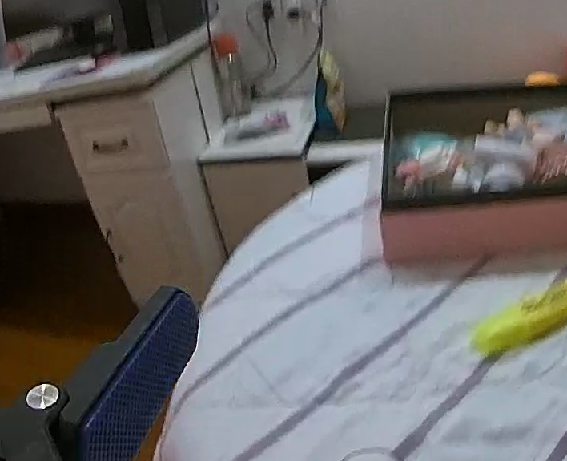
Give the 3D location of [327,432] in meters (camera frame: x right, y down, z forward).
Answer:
(0.019, 0.111, 0.254)

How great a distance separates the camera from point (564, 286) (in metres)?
0.286

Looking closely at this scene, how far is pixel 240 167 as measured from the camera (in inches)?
51.37

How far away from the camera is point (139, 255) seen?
54.05 inches

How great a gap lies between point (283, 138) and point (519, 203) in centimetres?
104.0

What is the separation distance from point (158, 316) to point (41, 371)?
1520 millimetres

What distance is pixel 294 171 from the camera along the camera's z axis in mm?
1277

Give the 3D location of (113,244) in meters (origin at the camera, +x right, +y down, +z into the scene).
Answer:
(-0.494, 0.055, 1.374)

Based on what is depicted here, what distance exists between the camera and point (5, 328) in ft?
5.085

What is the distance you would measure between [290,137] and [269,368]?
1063 mm

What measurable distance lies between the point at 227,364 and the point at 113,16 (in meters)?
1.187

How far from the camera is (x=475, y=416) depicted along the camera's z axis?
240 millimetres

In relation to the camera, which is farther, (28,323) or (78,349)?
(28,323)

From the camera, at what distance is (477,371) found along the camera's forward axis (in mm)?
264

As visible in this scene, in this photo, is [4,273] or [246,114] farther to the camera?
[4,273]

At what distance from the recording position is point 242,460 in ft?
0.816

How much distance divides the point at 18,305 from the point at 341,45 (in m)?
1.482

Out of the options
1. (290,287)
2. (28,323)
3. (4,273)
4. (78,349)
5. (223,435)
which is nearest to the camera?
(223,435)

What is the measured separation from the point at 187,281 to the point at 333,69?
73.5 centimetres

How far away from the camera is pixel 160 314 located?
0.340 ft

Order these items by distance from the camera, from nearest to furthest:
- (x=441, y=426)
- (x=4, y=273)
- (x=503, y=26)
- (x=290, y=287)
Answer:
(x=441, y=426)
(x=290, y=287)
(x=503, y=26)
(x=4, y=273)

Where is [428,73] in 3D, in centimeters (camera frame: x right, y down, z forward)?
(44.2, -48.3, 142.1)
